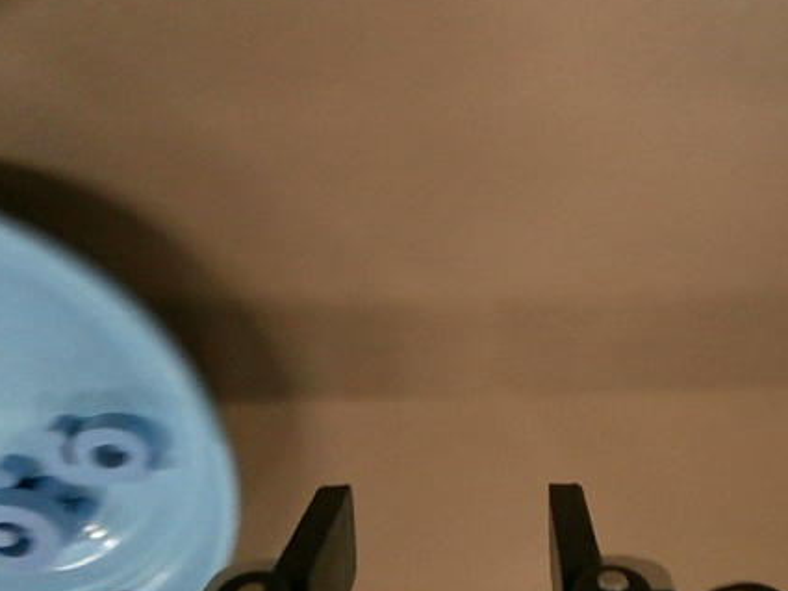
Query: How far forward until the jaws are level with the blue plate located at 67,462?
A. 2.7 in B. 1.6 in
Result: A
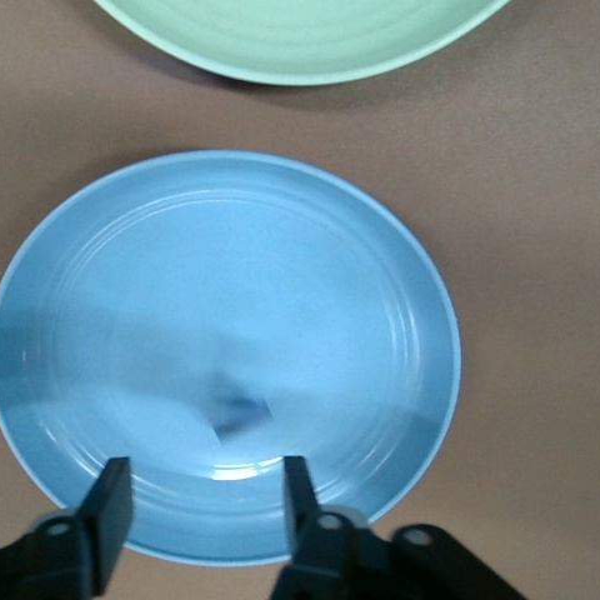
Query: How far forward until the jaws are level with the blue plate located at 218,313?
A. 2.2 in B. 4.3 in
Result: A
